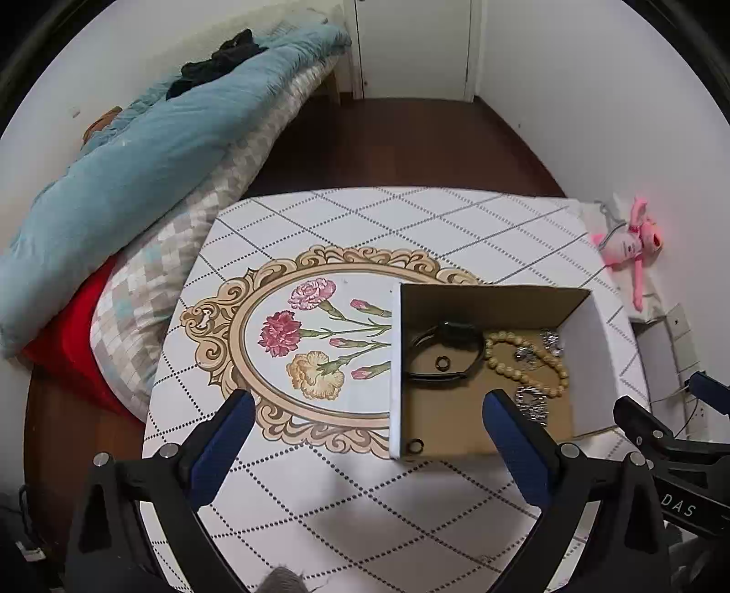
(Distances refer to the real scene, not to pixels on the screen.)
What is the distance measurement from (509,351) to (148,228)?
521 mm

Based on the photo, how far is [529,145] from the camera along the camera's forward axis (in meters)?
1.13

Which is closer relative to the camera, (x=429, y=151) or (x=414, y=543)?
(x=414, y=543)

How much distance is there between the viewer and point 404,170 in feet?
3.69

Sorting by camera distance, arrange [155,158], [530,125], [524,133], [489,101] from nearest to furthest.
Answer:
[155,158] < [530,125] < [524,133] < [489,101]

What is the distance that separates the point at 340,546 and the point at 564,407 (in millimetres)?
233

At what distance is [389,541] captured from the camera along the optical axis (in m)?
0.17

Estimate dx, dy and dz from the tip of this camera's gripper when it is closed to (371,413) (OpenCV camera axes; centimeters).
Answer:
(0.4, 5.2, 9.3)

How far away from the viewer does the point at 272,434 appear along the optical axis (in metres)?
0.22

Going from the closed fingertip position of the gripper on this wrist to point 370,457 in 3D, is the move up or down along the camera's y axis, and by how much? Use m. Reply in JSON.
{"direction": "down", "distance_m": 0.085}

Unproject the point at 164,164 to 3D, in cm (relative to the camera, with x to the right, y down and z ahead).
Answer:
(-31.0, -22.3, 30.3)

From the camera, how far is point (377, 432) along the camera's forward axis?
8.49 inches

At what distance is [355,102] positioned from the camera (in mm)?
1673

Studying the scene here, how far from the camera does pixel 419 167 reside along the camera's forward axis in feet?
3.74

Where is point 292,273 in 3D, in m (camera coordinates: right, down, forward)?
(-0.083, -0.040, 0.303)

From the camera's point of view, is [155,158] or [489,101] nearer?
[155,158]

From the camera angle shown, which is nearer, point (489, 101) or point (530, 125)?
point (530, 125)

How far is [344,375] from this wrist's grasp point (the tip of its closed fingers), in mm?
115

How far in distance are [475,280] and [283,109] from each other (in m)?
0.78

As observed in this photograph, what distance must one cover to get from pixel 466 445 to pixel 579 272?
0.854 ft

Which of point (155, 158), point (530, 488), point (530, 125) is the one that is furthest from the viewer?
point (530, 125)

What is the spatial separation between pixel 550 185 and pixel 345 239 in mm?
1233

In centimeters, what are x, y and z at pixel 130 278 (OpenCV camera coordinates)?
(-33.0, -4.4, 28.5)

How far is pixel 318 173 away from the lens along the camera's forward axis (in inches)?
45.25

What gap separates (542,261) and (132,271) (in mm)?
547

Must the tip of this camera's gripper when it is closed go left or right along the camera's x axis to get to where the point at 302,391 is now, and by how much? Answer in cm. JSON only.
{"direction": "left", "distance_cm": 5.6}

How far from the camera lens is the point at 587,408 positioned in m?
0.18
